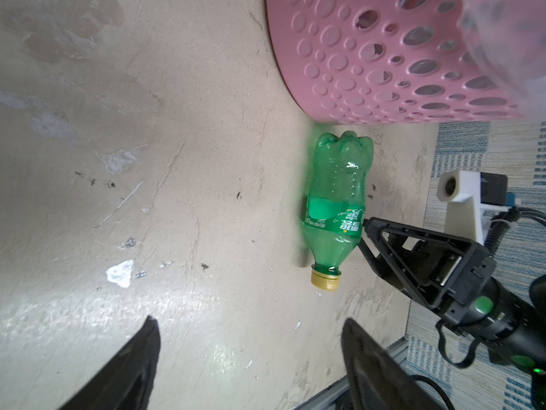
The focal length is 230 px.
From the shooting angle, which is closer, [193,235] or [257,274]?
[193,235]

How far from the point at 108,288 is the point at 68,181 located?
6.8 centimetres

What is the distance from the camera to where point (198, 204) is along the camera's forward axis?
18.2 centimetres

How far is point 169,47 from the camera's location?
15.3 cm

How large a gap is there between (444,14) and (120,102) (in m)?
0.190

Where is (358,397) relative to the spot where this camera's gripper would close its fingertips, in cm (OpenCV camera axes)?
(4.2, 1.9, -0.4)

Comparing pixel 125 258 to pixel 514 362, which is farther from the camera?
pixel 514 362

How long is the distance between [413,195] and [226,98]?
1.798 ft

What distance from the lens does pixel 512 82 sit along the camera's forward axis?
114 mm

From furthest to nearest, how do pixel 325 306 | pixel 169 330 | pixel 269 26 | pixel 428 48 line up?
1. pixel 325 306
2. pixel 269 26
3. pixel 169 330
4. pixel 428 48

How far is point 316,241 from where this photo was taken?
0.846 ft

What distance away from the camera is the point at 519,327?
0.789ft

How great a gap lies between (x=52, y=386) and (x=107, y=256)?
76 millimetres

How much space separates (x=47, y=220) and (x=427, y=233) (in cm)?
28.9

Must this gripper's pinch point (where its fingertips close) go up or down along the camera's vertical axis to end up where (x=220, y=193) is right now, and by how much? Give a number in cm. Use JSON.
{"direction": "up", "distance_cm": 5.8}

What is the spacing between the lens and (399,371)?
73 mm

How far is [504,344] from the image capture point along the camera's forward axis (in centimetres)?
24.5

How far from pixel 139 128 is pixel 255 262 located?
154 mm

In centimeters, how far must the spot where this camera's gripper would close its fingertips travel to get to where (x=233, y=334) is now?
15.1

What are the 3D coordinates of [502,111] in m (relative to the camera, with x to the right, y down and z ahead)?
(0.148, -0.057, 0.163)

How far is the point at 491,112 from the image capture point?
0.166 m

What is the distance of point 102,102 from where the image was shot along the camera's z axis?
0.129 m

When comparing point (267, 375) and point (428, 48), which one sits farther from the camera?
point (267, 375)

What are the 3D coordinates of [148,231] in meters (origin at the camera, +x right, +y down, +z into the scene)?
(-0.090, 0.017, 0.157)

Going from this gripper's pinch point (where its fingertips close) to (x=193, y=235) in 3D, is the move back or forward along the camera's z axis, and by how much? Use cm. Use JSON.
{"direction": "forward", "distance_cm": 8.8}

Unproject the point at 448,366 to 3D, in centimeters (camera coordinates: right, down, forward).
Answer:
(43.3, 37.6, 63.1)

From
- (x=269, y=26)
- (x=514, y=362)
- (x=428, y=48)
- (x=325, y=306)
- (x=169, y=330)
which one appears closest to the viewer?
(x=428, y=48)
